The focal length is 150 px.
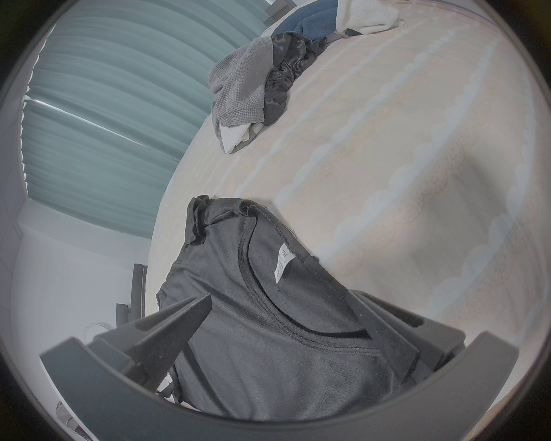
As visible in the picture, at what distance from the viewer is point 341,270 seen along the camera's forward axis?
0.328 ft

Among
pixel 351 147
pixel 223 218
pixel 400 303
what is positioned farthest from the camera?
pixel 223 218

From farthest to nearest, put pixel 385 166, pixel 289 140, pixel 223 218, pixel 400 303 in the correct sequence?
pixel 223 218 > pixel 289 140 > pixel 385 166 > pixel 400 303

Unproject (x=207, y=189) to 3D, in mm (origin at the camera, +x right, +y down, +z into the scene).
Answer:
(-157, -72, 325)

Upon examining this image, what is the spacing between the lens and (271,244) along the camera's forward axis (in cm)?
15.1

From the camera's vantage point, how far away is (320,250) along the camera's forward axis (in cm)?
11.5

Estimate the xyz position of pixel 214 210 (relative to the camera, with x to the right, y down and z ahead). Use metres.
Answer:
(-0.090, -0.015, 0.213)

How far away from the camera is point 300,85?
207 millimetres

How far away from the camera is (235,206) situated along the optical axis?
0.164m

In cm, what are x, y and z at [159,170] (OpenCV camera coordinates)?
(-128.0, -55.6, 134.9)

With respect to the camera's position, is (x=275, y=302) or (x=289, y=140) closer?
(x=275, y=302)

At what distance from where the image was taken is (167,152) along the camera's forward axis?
48.90 inches

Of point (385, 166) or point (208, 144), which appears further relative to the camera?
point (208, 144)

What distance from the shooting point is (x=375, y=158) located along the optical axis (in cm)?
10.2

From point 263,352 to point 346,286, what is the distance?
0.101m

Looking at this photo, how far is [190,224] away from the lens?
9.21 inches

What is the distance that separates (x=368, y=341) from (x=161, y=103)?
67.40 inches

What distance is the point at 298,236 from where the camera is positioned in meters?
0.133

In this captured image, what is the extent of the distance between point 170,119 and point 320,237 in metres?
1.636

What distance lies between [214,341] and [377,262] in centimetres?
21.1

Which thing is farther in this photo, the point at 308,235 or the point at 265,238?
the point at 265,238

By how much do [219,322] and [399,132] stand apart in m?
0.273

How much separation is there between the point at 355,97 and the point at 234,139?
0.654 feet
